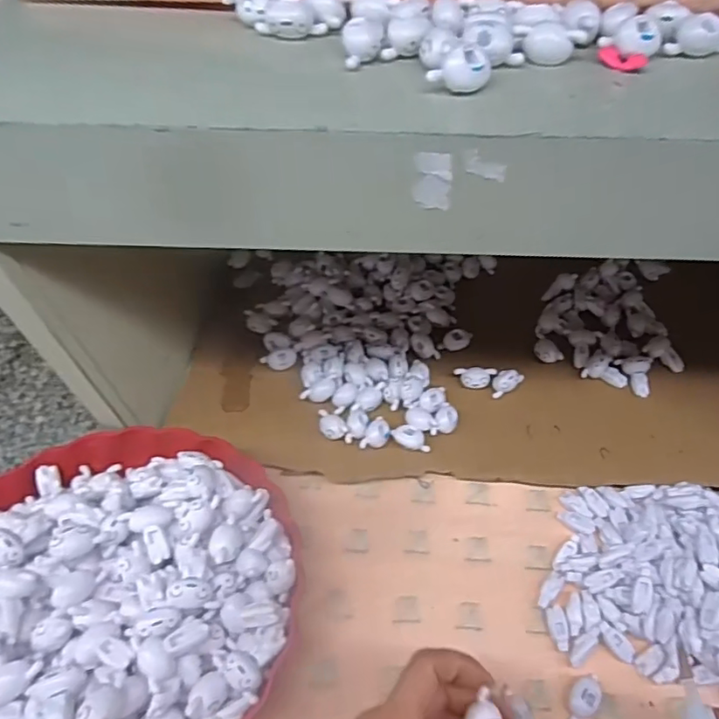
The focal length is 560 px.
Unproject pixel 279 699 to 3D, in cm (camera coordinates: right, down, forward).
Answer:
(-4.6, 21.2, 34.6)

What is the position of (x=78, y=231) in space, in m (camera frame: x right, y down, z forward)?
(-0.138, -0.063, 0.316)

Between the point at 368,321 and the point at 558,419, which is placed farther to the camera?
the point at 368,321

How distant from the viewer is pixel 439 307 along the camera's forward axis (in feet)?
1.720

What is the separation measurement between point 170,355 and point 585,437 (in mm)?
343

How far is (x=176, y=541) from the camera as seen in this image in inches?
14.60

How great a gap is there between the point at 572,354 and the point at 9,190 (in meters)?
0.394

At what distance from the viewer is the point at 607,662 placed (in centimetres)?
33.1

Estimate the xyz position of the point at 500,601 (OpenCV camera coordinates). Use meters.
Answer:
(0.099, 0.170, 0.369)

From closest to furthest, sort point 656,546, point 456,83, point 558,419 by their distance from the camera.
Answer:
1. point 456,83
2. point 656,546
3. point 558,419

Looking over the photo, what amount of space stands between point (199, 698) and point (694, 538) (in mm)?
315

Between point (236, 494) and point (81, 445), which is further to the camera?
point (81, 445)

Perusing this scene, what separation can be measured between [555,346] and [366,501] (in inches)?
8.26

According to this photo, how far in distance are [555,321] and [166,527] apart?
35.2cm

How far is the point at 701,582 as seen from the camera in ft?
1.047

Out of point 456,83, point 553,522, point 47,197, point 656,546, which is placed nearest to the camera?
point 456,83

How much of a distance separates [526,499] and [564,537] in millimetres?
41

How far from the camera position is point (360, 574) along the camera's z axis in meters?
0.391

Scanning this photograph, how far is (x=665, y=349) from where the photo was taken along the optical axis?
1.487ft

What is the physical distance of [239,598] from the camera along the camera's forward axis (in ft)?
1.141

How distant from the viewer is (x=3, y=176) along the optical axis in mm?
287

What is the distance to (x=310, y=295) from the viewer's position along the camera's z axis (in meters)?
0.536

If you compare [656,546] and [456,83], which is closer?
[456,83]
